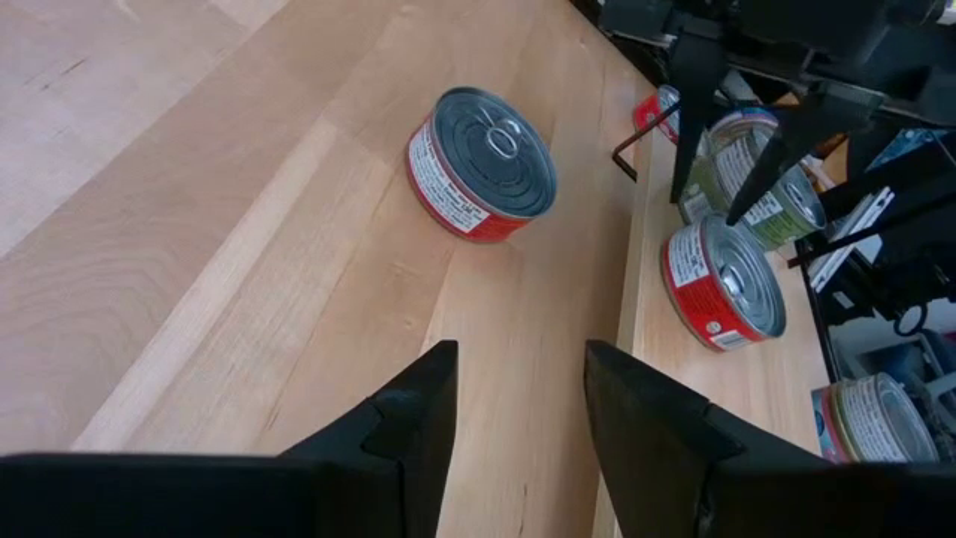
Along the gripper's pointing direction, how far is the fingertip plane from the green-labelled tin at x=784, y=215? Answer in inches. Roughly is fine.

8 inches

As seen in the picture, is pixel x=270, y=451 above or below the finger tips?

below

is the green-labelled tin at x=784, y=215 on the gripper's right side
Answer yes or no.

yes

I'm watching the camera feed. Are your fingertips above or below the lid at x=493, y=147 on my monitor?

below

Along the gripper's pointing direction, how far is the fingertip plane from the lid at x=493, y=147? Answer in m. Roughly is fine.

0.18 metres

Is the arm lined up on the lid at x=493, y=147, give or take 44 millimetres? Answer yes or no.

yes

